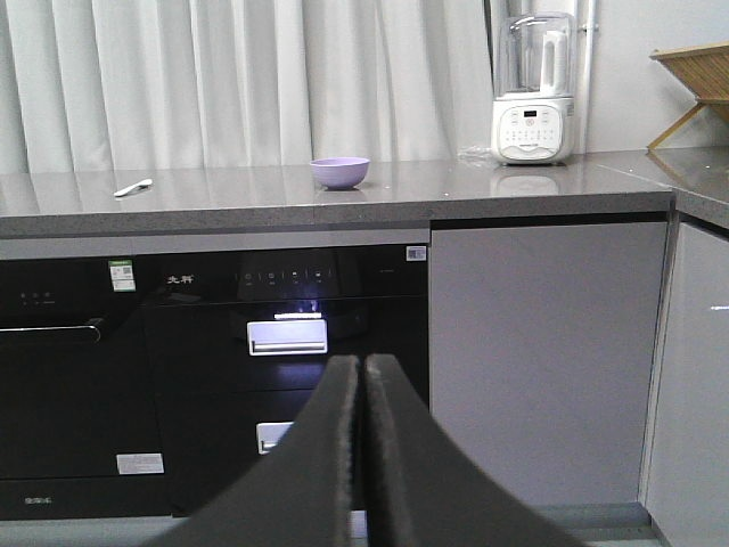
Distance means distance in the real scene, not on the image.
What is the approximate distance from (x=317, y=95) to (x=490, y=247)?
2.634 ft

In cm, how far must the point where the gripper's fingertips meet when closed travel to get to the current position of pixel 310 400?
2.7

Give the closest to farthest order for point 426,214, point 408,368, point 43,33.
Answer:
point 426,214, point 408,368, point 43,33

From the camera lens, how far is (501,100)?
4.643ft

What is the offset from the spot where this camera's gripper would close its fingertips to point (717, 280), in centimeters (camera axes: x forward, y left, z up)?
(83.8, -59.5, -1.2)

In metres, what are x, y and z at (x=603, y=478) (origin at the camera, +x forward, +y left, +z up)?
(1.269, -0.534, -0.495)

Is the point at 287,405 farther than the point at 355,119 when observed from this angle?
No

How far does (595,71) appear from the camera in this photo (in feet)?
5.250

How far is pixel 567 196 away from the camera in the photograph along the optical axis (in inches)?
41.82

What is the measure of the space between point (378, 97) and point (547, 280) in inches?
31.25

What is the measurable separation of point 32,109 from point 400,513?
190.9cm

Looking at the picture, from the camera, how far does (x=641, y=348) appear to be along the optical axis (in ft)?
3.848

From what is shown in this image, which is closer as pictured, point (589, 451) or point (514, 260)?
point (514, 260)

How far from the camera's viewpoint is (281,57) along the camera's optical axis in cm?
159.2

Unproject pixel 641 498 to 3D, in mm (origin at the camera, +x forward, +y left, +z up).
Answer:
(1279, -625, -545)

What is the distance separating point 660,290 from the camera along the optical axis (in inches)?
44.65

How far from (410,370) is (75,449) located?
743mm

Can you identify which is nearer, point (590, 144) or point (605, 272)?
point (605, 272)

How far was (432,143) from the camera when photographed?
165.8 cm

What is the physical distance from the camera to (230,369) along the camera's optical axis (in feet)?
3.894

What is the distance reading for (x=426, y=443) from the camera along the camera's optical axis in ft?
0.272

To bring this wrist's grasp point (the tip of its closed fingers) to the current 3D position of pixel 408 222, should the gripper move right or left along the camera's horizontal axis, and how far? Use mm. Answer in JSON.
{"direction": "right", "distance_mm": 87}

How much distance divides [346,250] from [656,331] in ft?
2.142

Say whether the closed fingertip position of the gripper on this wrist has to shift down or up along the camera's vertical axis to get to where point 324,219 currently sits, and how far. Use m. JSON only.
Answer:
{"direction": "up", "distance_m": 0.099}

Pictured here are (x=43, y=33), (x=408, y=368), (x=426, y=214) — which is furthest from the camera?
(x=43, y=33)

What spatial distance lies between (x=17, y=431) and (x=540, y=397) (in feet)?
3.660

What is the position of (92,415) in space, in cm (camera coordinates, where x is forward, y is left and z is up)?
(121.0, 57.4, -33.9)
